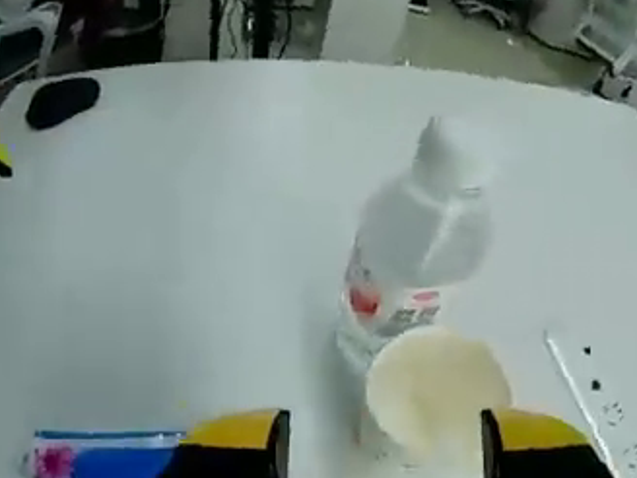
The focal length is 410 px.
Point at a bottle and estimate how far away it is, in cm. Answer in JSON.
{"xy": [426, 230], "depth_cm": 18.3}
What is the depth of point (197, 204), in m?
0.34
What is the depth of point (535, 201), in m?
0.45
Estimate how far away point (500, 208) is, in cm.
42.8
